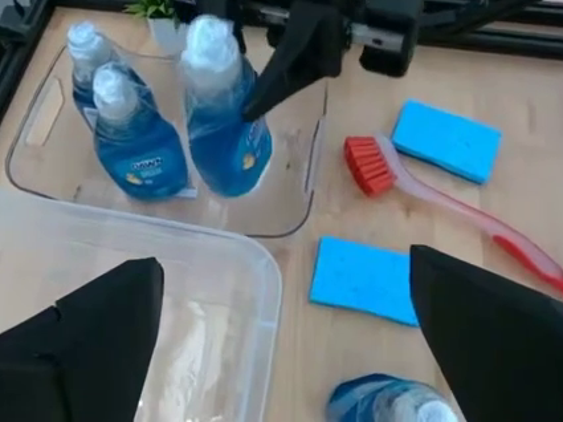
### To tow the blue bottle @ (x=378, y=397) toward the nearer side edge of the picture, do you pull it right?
Yes

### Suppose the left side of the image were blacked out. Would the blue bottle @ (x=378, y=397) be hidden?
No

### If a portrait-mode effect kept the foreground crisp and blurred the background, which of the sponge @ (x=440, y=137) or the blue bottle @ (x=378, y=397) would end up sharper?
The blue bottle

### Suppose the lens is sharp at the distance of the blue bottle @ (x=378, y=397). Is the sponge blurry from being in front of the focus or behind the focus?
Behind the focus

